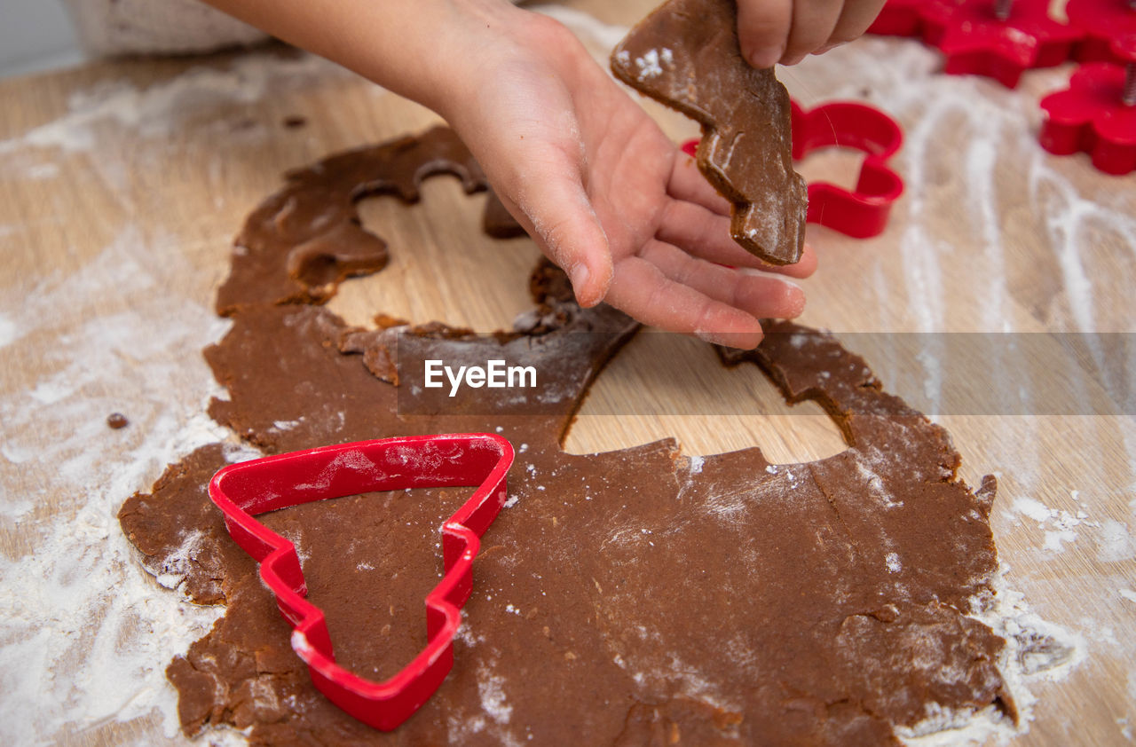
* **depth to the red plastic cookie cutter @ (357, 479):** 34.8 centimeters
* **sensor-to-point (447, 359) distance:** 38.8 centimeters
* **point (290, 515) camera distance:** 34.7 centimeters
* **point (34, 472) distance to camera:** 36.7 centimeters
* **point (946, 578) distance from viewpoint:** 33.0 centimeters
* **line length the red plastic cookie cutter @ (357, 479) to point (447, 359):** 5.6 centimeters
